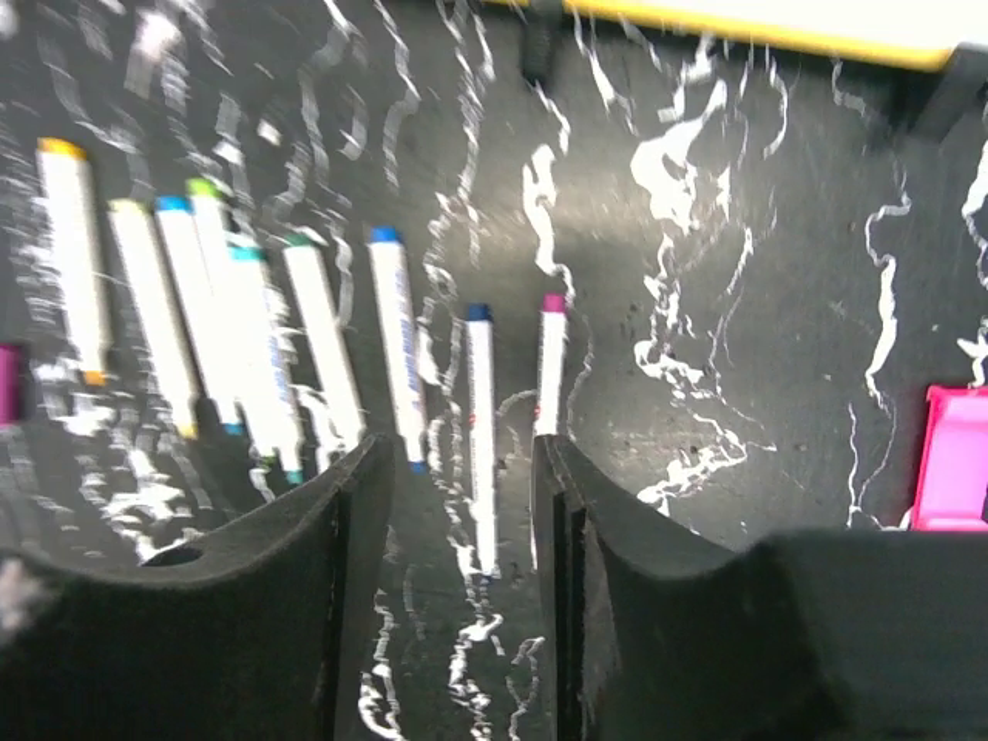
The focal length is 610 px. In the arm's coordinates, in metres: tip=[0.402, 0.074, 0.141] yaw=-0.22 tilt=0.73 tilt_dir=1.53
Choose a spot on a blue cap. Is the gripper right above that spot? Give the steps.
Blue cap: at (479, 312)
Where the gripper would land: (514, 366)
Offset right in the image ≈ -0.015 m
Offset up in the image ≈ 0.024 m
Image right, in the arm's axes = (cos(yaw), sin(yaw)) = (cos(-0.22), sin(-0.22)) = (0.976, -0.218)
Image up, in the arm's axes = (-sin(yaw), cos(yaw)) = (0.218, 0.976)
Move = offset right × image right + offset up × image up = -0.015 × (0.976, -0.218) + 0.024 × (0.218, 0.976) = (-0.009, 0.027) m
New position = tip + move = (0.402, 0.074) + (-0.009, 0.027) = (0.393, 0.101) m
Length of the move = √((-0.009)² + 0.027²) = 0.028 m
Lined up (within 0.02 m)? 0.028 ≥ 0.02, so no
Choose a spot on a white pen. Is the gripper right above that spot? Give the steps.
White pen: at (64, 165)
Where the gripper would land: (514, 366)
Offset right in the image ≈ -0.203 m
Offset up in the image ≈ 0.089 m
Image right, in the arm's axes = (cos(yaw), sin(yaw)) = (cos(-0.22), sin(-0.22)) = (0.976, -0.218)
Image up, in the arm's axes = (-sin(yaw), cos(yaw)) = (0.218, 0.976)
Move = offset right × image right + offset up × image up = -0.203 × (0.976, -0.218) + 0.089 × (0.218, 0.976) = (-0.179, 0.131) m
New position = tip + move = (0.402, 0.074) + (-0.179, 0.131) = (0.223, 0.205) m
Length of the move = √((-0.179)² + 0.131²) = 0.222 m
Lined up (within 0.02 m)? 0.222 ≥ 0.02, so no
